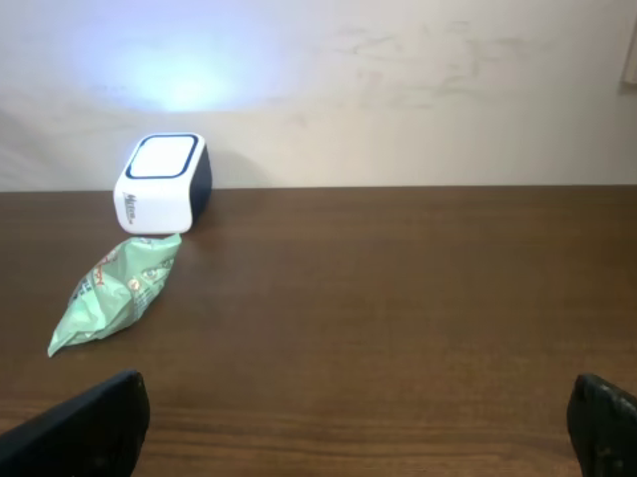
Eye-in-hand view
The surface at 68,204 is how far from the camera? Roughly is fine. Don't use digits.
Six hundred forty millimetres.
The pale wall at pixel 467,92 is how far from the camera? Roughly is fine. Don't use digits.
Five hundred fifty-three millimetres.
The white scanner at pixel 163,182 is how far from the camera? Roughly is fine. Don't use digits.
Five hundred sixteen millimetres.
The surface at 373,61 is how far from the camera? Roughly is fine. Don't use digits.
Five hundred forty-eight millimetres.
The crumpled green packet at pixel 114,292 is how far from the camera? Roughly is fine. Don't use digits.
Three hundred sixty-seven millimetres.
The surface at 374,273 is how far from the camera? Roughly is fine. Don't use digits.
Four hundred thirty-six millimetres.
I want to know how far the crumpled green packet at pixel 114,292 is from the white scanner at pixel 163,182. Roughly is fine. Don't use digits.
One hundred eighty-five millimetres.
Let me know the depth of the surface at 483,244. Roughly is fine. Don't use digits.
Four hundred seventy-one millimetres.
